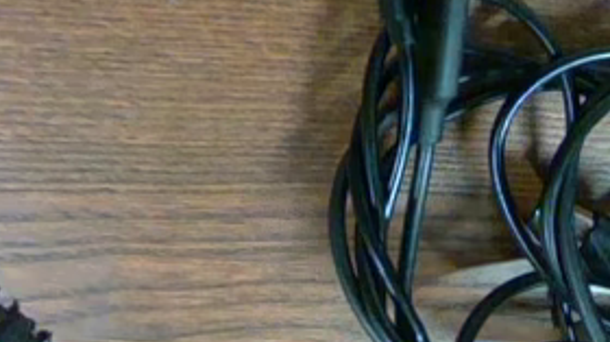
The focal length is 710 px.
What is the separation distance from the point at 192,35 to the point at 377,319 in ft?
0.238

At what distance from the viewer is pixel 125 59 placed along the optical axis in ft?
0.518

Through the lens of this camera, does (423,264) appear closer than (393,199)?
No

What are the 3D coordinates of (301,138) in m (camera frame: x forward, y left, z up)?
(0.163, 0.000, 0.008)

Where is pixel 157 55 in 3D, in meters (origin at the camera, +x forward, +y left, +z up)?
(0.158, 0.032, 0.025)

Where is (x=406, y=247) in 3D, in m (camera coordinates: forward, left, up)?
(0.156, -0.022, -0.017)

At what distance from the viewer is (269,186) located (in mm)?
166

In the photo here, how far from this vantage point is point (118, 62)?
158 mm

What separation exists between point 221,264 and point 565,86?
0.089 metres

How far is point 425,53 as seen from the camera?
0.455ft

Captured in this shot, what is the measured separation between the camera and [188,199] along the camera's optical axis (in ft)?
0.547

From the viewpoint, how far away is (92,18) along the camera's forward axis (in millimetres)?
156

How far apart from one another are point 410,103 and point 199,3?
0.167 ft

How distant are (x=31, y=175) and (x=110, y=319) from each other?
38mm

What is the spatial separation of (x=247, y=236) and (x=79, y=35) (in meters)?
0.058

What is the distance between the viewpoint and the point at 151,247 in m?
0.170

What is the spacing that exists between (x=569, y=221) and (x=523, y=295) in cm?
3.2

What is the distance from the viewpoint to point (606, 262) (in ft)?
0.535

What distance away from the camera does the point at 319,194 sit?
0.547 feet
